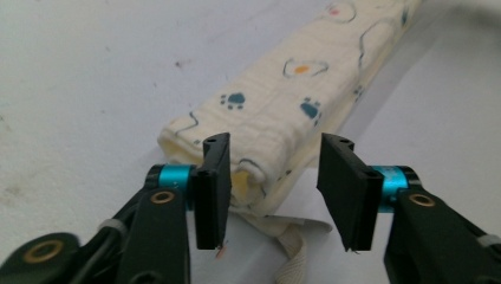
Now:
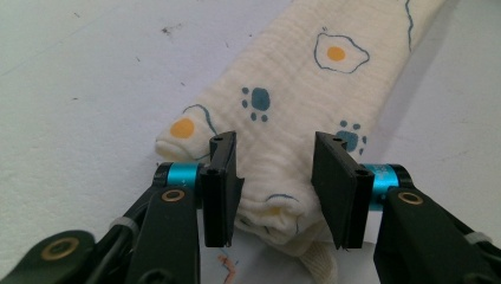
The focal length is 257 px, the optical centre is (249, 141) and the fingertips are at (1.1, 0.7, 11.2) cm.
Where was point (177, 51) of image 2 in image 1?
[187, 80]
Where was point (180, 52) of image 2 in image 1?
[188, 81]
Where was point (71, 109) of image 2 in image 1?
[99, 119]
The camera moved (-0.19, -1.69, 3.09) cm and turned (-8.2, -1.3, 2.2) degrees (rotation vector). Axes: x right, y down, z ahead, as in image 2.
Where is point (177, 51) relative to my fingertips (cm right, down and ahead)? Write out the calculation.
Same point in image 1: (187, 80)
Lens distortion: small
With the camera's turn undone = (187, 80) rotated by (8.2, 1.3, -2.2) degrees = (187, 42)
Disparity in x = 187 − 177 = 10 px
Pixels from centre = 187 − 249 = -62 px
Depth = (focal length × move right − pixels from centre × move ahead) / disparity = (257 × (-0.19) − (-62) × 3.09) / 10 = (-48.83 − (-191.58)) / 10 = 142.75 / 10 = 14.3 cm
Right of the camera = (x − centre x) × depth / focal length = (177 − 249) × 14.3 / 257 = -4.0 cm
Down from the camera = (y − centre y) × depth / focal length = (51 − 141) × 14.3 / 257 = -5.0 cm
From the fingertips = (right, down, depth) − fingertips = (-4.0, -5.0, 14.3) − (1.1, 0.7, 11.2) = (-5.1, -5.7, 3.1) cm
Is that point where the fingertips would close? no
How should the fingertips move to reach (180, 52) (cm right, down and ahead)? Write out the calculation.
Same point in image 1: (188, 81)
Lens distortion: small
With the camera's turn undone = (188, 81) rotated by (8.2, 1.3, -2.2) degrees = (188, 43)
Disparity in y = 43 − 52 = -9 px, too small to triangulate
Depth by eye ≈ 15.1 cm
Right of the camera = (x − centre x) × depth / focal length = (180 − 249) × 15.1 / 257 = -4.1 cm
Down from the camera = (y − centre y) × depth / focal length = (52 − 141) × 15.1 / 257 = -5.2 cm
From the fingertips = (right, down, depth) − fingertips = (-4.1, -5.2, 15.1) − (1.1, 0.7, 11.2) = (-5.2, -5.9, 3.9) cm
Is that point where the fingertips would close? no
